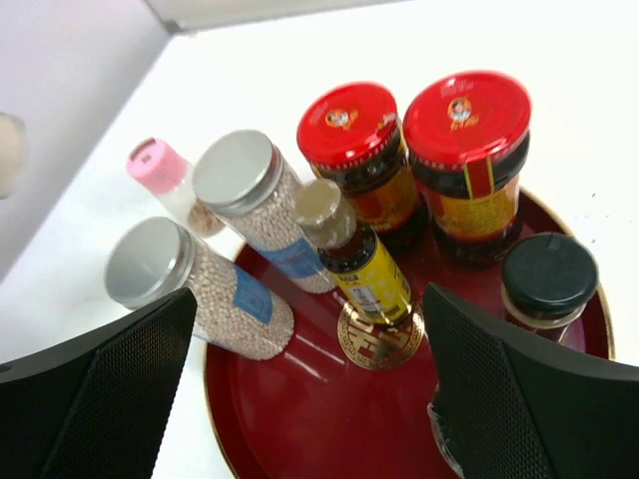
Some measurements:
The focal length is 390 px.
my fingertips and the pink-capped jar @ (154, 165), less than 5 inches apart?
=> No
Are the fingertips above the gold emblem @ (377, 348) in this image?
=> Yes
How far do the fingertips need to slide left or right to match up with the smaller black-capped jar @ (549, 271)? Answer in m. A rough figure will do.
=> 0.11 to the right
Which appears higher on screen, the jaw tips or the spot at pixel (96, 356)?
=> The jaw tips
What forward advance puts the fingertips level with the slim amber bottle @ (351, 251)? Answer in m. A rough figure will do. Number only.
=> 0.06
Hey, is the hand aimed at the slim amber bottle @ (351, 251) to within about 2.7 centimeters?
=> No
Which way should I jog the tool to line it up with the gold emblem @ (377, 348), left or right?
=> right
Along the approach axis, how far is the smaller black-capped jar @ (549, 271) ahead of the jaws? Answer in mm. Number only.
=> 26
